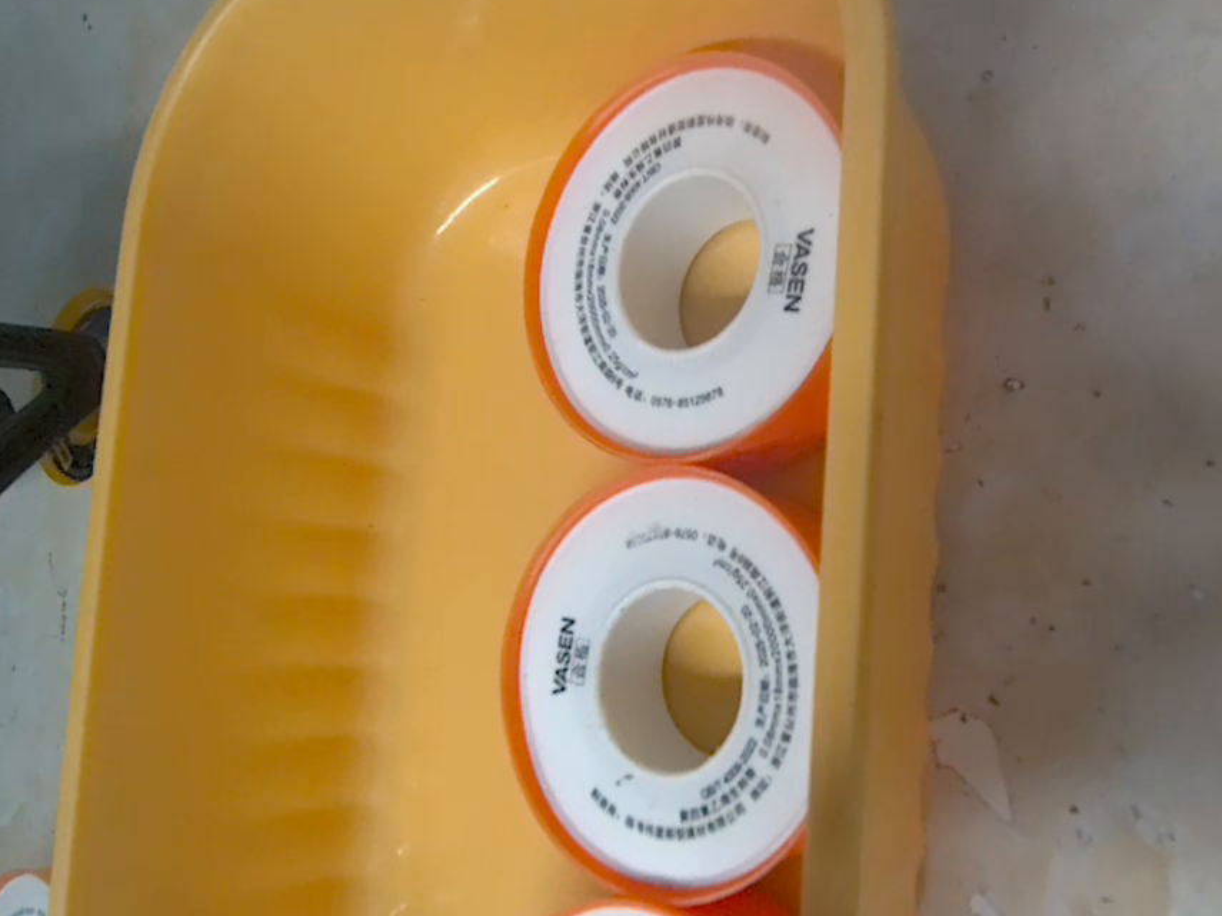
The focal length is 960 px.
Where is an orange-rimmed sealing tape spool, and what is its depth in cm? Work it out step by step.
Location: (706, 159)
Edge pixels: (674, 460), (690, 55)
Apparent size = sqrt((690 - 674)^2 + (460 - 55)^2) = 405 px
Real size: about 6.8 cm
Distance from the camera = focal length * real size / apparent size = 960 * 6.8 / 405 = 16.1 cm
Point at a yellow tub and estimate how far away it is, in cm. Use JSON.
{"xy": [306, 862], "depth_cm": 21.0}
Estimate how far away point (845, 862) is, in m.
0.113
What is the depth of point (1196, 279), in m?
0.160
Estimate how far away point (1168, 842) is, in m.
0.155
